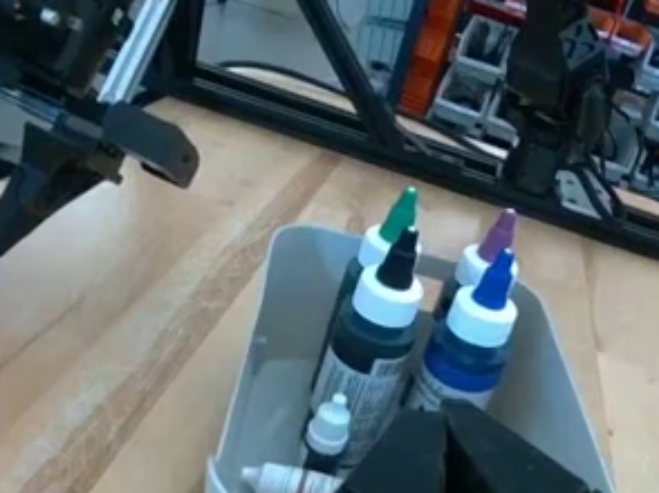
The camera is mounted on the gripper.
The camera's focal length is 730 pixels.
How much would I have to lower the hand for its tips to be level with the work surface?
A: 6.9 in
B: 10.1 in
A: 6.9 in
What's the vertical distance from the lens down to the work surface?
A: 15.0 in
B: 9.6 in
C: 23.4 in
B: 9.6 in
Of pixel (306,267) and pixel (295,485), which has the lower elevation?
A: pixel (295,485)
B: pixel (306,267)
A: pixel (295,485)
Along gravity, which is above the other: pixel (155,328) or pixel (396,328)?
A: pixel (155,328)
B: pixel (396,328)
B: pixel (396,328)
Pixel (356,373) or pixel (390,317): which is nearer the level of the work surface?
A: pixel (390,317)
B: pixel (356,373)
B: pixel (356,373)
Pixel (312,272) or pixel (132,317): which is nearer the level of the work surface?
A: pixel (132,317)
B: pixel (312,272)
A: pixel (132,317)
